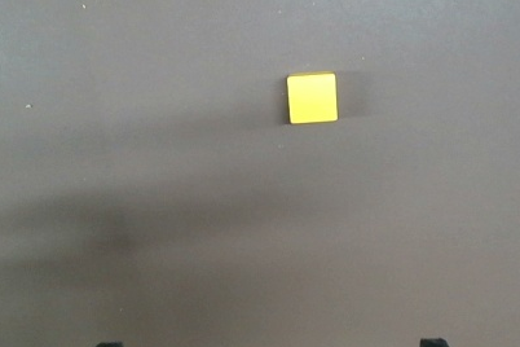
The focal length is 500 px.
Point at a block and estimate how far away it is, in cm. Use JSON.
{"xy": [312, 92], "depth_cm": 54.7}
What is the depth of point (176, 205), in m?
0.607
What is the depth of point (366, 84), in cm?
56.7
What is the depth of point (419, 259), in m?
0.618
